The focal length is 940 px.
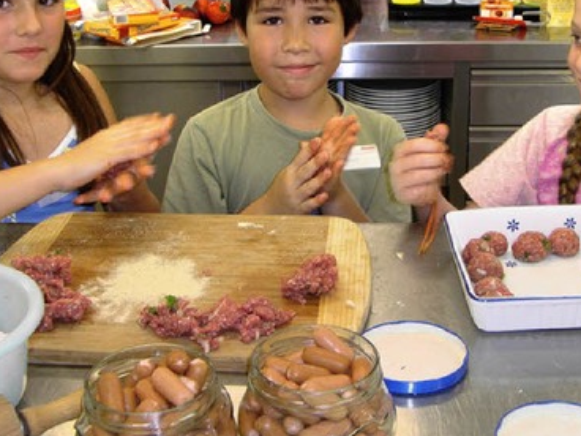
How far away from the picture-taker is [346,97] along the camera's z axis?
286 cm

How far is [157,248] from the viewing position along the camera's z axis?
1377mm

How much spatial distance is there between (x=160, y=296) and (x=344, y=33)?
78 centimetres

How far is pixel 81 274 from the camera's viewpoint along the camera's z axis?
4.31ft

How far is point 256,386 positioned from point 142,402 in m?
0.10

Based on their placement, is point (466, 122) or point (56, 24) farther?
point (466, 122)

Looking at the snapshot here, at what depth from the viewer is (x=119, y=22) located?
2697 mm

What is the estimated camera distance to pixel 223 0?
2.89 meters

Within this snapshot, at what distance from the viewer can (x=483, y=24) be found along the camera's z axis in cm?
271

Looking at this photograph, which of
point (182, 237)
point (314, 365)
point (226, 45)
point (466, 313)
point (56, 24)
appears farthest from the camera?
point (226, 45)

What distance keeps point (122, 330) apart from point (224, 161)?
705 mm

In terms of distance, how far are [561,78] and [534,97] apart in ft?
0.31

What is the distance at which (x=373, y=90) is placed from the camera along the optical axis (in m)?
2.77

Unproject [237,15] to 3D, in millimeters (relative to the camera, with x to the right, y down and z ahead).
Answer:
(-104, -398, 1822)

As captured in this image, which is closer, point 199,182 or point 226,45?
point 199,182

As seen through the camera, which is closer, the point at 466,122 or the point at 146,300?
the point at 146,300

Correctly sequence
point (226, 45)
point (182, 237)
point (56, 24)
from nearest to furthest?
point (182, 237)
point (56, 24)
point (226, 45)

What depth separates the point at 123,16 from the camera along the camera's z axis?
8.85 feet

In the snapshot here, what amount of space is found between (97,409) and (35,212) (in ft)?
2.95

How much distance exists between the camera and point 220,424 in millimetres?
888

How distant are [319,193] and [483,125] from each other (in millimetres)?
1361

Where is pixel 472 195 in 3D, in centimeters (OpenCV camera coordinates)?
(33, -4, 170)

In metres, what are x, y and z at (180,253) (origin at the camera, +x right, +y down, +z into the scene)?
(-0.16, 0.05, 1.36)
